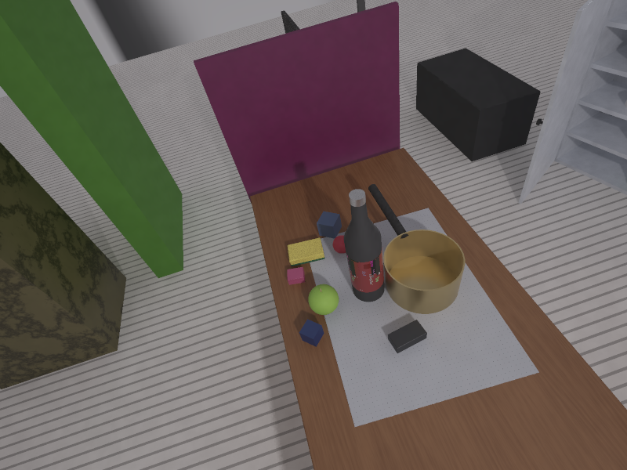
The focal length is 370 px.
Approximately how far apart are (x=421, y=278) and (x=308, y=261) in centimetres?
28.8

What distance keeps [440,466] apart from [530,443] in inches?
6.21

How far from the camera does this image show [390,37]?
103.0 centimetres

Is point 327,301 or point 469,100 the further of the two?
point 469,100

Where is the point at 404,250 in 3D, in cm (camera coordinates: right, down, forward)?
(22.1, 3.7, 89.1)

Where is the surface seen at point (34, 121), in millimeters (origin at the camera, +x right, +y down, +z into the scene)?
(-934, -381, 1222)

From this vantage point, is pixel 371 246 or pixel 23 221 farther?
pixel 23 221

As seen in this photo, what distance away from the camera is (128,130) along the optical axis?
172.8 centimetres

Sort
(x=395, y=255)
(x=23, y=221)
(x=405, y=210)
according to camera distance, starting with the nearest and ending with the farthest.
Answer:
(x=395, y=255)
(x=405, y=210)
(x=23, y=221)

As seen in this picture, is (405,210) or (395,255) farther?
(405,210)

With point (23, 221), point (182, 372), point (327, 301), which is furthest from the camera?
point (182, 372)

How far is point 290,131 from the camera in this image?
1148 mm

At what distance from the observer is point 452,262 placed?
850mm

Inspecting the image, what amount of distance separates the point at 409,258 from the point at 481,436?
0.408 m

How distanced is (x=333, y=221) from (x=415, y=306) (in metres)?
0.320

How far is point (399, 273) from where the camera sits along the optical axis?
0.888 metres

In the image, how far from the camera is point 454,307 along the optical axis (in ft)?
2.647

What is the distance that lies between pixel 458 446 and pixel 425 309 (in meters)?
0.260

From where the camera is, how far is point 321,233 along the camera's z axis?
3.328 ft

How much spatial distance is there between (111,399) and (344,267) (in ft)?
3.874

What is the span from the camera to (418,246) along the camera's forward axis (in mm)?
888

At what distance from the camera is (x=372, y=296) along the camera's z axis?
2.752 ft

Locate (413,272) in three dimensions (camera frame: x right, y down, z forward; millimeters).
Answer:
(242, 90, 884)
